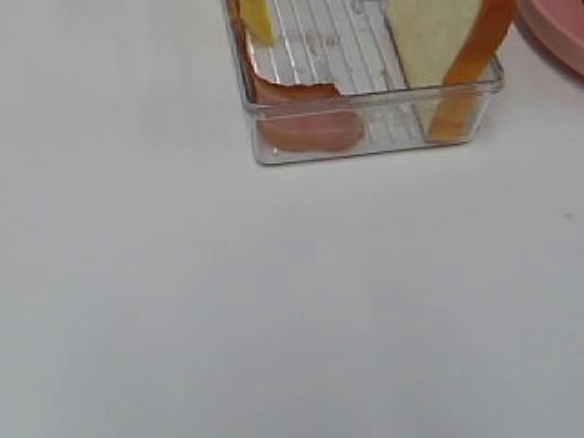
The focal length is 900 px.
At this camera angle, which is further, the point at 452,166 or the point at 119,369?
the point at 452,166

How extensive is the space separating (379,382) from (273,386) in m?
0.05

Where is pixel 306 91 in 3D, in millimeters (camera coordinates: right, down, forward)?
(8, -72, 504)

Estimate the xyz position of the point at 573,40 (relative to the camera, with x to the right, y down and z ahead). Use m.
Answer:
(0.159, -0.101, 0.514)

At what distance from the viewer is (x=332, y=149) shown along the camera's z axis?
48.0 centimetres

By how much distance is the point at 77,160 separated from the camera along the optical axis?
1.561 feet

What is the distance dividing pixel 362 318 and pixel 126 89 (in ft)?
0.65

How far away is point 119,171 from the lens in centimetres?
47.3

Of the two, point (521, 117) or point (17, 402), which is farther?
point (521, 117)

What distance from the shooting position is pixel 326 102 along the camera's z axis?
1.482 ft

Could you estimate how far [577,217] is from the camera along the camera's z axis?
0.47m

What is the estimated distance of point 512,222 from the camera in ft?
1.52

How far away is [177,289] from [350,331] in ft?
0.28

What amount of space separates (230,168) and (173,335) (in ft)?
0.34

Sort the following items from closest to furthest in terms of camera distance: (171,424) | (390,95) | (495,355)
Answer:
(171,424), (495,355), (390,95)

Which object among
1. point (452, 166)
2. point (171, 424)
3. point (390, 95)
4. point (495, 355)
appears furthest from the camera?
point (452, 166)

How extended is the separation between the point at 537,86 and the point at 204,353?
257 mm

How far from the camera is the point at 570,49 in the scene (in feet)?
1.71

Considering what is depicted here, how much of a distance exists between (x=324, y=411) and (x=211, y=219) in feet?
0.39

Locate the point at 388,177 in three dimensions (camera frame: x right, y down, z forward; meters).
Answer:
(0.051, -0.022, 0.478)

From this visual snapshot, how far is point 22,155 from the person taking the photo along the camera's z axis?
0.48m

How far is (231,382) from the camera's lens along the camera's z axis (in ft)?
1.31

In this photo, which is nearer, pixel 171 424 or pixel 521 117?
pixel 171 424
